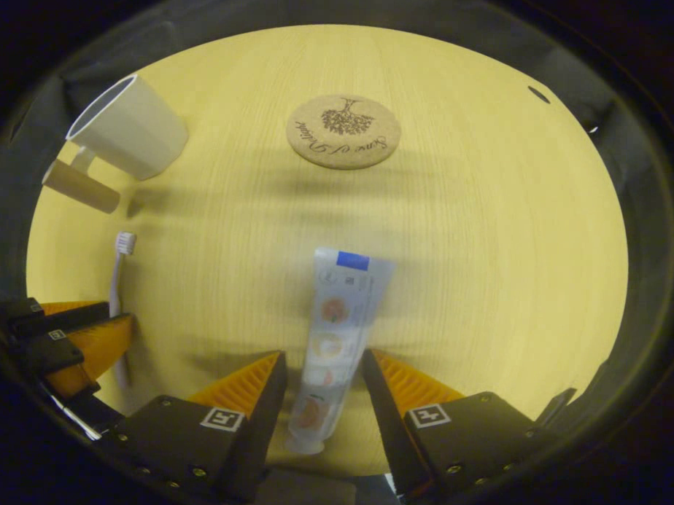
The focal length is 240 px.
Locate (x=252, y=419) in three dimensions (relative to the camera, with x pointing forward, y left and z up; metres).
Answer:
(0.066, 0.033, -0.076)

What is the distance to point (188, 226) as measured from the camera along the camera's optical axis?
0.149 meters

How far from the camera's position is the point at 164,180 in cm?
15.5

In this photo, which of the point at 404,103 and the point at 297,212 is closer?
the point at 297,212

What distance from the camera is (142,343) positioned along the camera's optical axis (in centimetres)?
13.3

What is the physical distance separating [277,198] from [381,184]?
0.074 meters

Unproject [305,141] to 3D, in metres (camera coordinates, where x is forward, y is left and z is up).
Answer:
(0.161, 0.024, 0.098)

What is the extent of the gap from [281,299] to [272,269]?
0.023m

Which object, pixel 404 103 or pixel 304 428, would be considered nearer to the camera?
pixel 304 428

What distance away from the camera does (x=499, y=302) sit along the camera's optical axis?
14.6 centimetres

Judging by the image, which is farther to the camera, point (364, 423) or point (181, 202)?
point (181, 202)

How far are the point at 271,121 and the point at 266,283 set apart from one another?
15.3cm

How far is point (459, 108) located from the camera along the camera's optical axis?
17.7 centimetres

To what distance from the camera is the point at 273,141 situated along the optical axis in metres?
0.163

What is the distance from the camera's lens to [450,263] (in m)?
0.150

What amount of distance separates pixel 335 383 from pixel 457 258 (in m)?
0.127

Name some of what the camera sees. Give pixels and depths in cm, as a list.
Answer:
- white toothpaste tube (335, 329): 13.6 cm
- round cork coaster (343, 131): 16.5 cm

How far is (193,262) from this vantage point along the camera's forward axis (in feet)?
0.476
